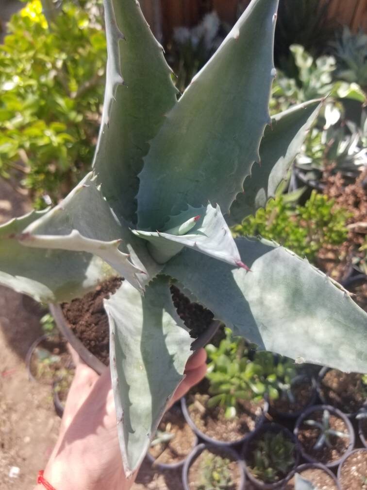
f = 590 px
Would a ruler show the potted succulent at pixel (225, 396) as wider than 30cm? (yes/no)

no

